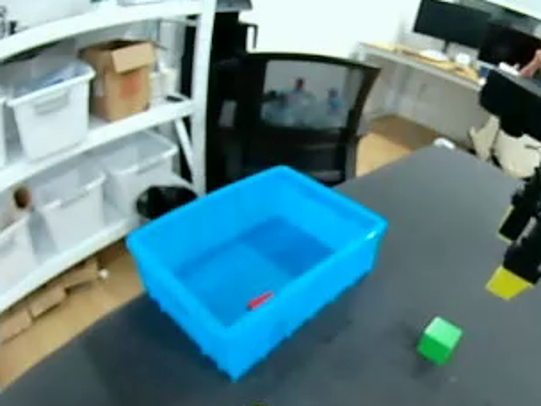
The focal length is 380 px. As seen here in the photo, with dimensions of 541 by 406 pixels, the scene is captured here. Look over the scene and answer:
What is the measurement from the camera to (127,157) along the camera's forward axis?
153.9cm

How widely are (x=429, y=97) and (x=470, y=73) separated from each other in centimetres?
72.2

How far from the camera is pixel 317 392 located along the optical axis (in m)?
0.29

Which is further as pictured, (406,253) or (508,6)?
(508,6)

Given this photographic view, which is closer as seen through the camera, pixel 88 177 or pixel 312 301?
pixel 312 301

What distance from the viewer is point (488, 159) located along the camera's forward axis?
179.6 cm

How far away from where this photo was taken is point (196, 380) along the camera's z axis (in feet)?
0.99

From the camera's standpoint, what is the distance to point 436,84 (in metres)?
2.96

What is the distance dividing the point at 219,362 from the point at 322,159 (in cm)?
109.8

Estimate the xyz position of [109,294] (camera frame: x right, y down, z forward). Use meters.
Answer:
(-0.664, 0.313, 1.377)

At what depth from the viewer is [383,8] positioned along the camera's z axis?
265.5 cm

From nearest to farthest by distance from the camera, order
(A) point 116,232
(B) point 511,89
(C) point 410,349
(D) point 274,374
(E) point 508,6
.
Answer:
(B) point 511,89, (D) point 274,374, (C) point 410,349, (A) point 116,232, (E) point 508,6

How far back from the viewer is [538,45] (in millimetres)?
2207

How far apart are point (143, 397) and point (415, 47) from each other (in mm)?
3438

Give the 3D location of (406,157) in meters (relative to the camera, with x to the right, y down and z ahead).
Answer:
(0.274, -0.099, 0.738)

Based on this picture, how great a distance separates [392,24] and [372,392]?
10.343 feet

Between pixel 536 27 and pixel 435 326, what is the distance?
334.3 cm

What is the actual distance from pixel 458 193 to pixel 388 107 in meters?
2.84

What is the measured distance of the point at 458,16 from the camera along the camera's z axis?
2.57m

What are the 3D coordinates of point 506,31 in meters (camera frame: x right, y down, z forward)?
(1.684, -1.485, 2.354)

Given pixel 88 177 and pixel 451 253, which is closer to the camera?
pixel 451 253

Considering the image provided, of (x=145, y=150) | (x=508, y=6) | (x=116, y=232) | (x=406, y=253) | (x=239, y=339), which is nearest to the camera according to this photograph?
(x=239, y=339)

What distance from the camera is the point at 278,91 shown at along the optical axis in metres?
1.18
